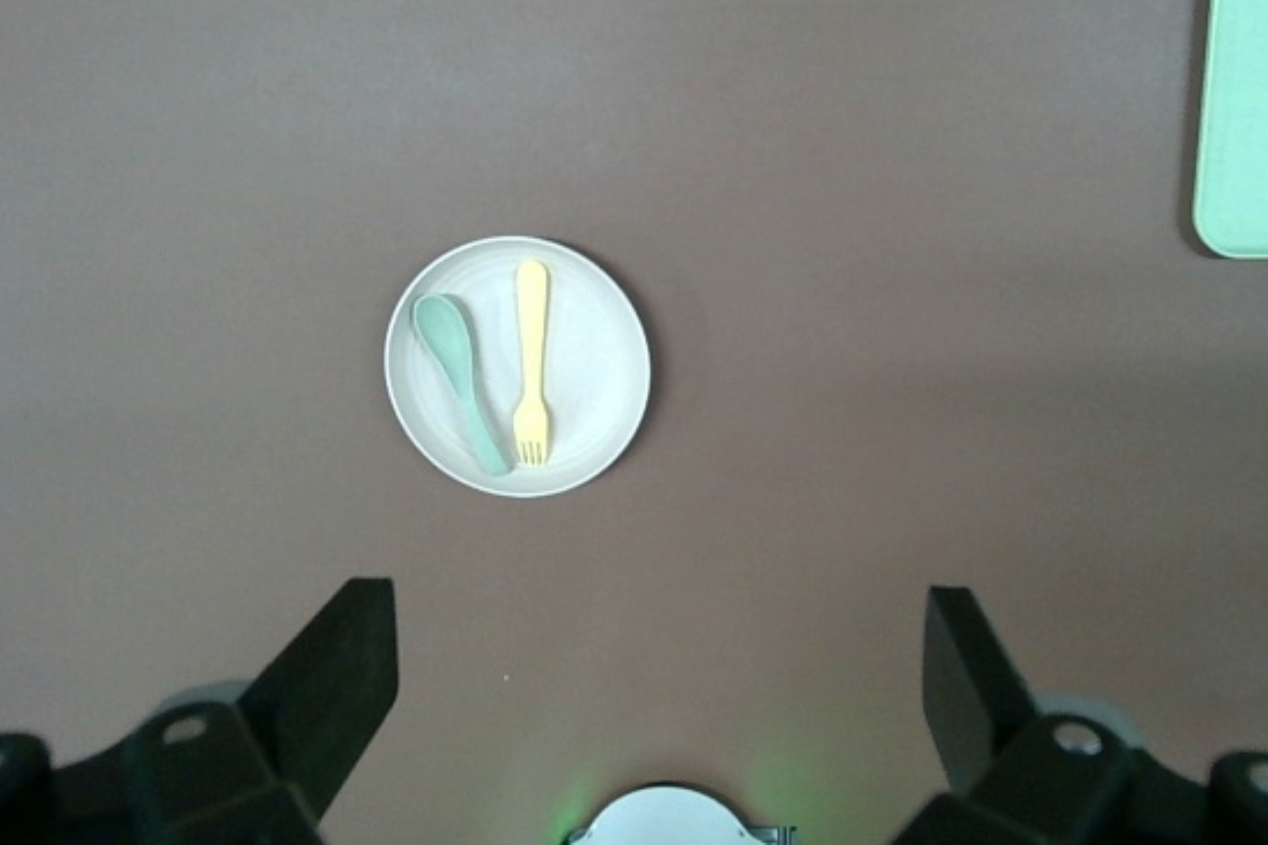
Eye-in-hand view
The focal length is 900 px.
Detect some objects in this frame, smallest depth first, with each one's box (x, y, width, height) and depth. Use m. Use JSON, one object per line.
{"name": "teal spoon", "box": [412, 294, 99, 181], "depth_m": 0.674}
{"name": "white plate", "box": [384, 236, 266, 262], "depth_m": 0.681}
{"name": "yellow fork", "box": [514, 259, 37, 206], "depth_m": 0.685}

